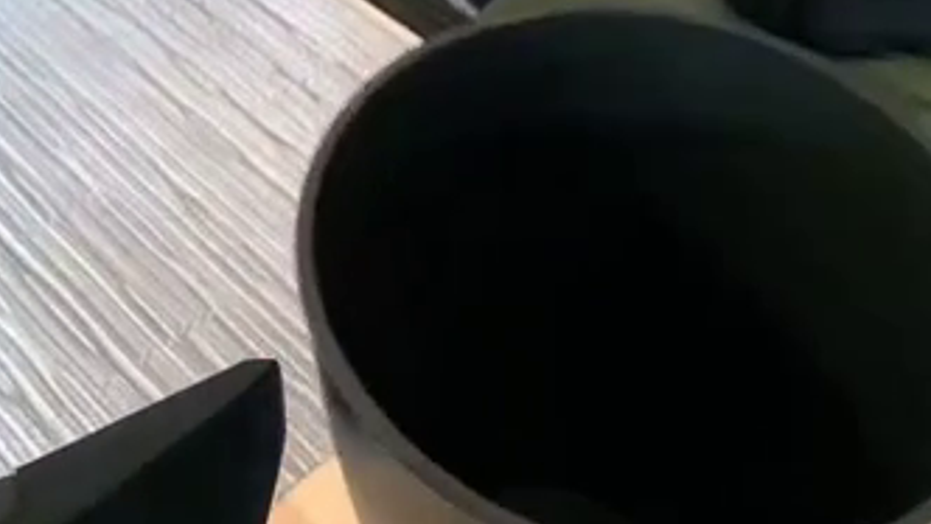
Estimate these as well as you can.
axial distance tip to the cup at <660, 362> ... 33 mm.
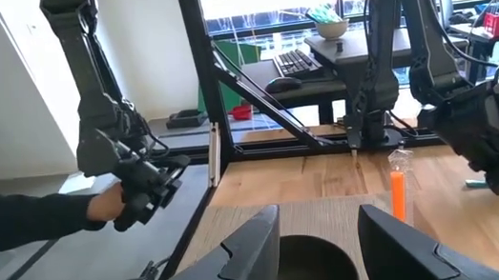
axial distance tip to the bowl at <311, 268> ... 231 mm.
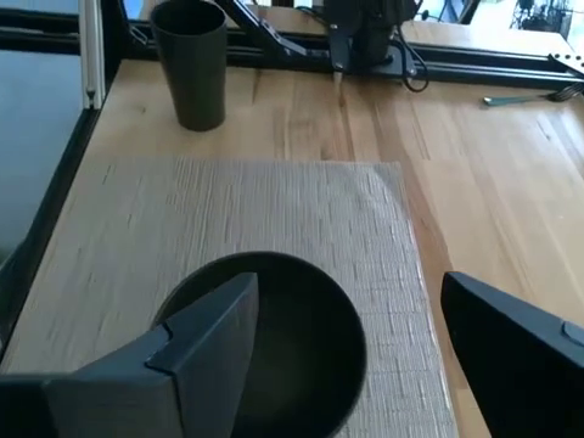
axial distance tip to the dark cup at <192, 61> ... 345 mm.
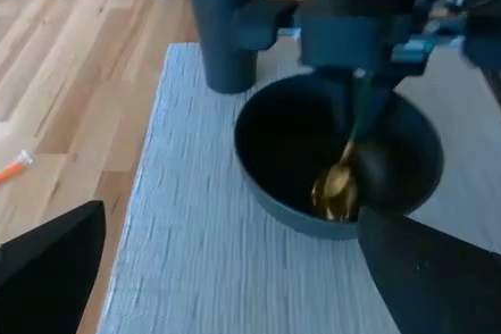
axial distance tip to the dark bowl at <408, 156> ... 175 mm.
